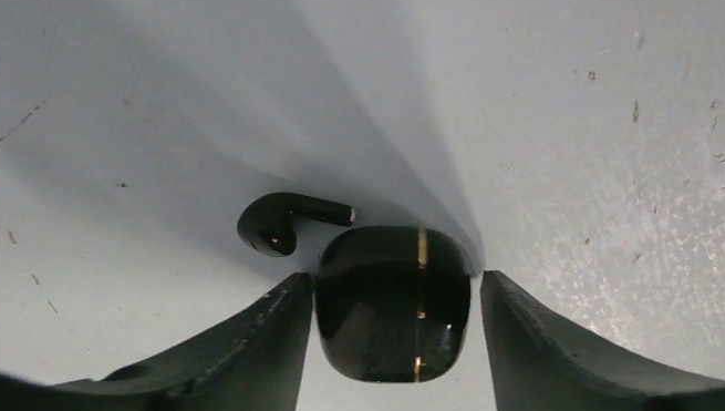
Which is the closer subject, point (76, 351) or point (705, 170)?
point (705, 170)

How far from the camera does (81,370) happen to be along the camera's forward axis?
174 millimetres

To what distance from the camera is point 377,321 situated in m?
0.132

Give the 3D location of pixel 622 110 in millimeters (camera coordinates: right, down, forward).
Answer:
(71, -26, 124)

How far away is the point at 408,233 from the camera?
13.4cm

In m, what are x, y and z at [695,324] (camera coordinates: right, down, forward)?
(0.123, 0.044, 0.164)

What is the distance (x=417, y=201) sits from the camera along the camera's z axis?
0.454ft

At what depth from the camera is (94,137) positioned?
5.14 inches

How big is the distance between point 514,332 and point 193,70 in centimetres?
9.8

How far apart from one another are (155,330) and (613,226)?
15.4 centimetres

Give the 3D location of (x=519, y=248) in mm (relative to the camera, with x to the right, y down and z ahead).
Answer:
(50, 14, 147)

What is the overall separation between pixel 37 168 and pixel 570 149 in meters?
0.146

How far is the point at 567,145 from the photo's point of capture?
129 millimetres

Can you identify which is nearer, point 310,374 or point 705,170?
point 705,170

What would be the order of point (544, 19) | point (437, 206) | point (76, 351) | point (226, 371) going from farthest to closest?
point (76, 351)
point (437, 206)
point (544, 19)
point (226, 371)

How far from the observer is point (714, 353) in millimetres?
172

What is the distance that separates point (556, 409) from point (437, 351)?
0.063 metres

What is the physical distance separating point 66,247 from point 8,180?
0.024 metres

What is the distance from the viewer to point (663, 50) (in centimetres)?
11.6

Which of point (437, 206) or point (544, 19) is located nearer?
point (544, 19)

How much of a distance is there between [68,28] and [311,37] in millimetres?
56

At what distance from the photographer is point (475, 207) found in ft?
0.458

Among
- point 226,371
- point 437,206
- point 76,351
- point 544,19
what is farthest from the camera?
point 76,351
